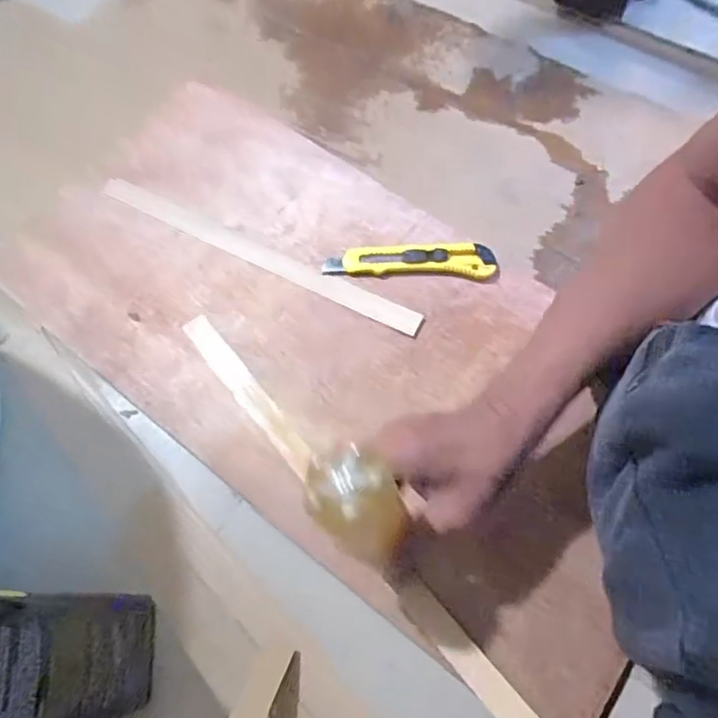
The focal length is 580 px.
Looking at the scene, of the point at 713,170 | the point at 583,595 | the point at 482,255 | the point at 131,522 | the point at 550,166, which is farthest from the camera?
the point at 550,166

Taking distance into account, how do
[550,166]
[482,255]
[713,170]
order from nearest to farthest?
[713,170] < [482,255] < [550,166]

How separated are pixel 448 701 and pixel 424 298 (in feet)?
1.113

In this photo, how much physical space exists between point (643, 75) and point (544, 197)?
0.216 metres

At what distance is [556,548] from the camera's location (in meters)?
0.454

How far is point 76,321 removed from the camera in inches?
20.95

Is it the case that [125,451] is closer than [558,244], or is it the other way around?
[125,451]

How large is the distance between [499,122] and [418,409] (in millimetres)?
363

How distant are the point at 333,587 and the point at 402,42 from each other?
1.999ft

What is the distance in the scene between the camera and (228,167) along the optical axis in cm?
60.5

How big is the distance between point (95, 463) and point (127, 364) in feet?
0.298

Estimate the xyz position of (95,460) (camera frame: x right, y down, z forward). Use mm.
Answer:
(-232, 90, 510)

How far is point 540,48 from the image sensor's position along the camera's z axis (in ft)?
2.234

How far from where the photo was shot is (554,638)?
1.445ft

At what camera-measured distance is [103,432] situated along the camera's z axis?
51.4 cm

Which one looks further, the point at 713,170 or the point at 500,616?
the point at 500,616

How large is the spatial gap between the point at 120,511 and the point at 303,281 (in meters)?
0.263

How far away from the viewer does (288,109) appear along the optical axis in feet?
2.148

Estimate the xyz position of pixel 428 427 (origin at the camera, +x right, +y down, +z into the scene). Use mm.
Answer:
(45, 45, 376)

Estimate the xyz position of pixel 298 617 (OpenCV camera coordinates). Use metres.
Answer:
(-0.049, 0.209, 0.469)

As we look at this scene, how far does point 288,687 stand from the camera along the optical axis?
448 mm

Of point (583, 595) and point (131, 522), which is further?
point (131, 522)

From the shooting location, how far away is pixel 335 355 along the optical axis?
52.7 cm
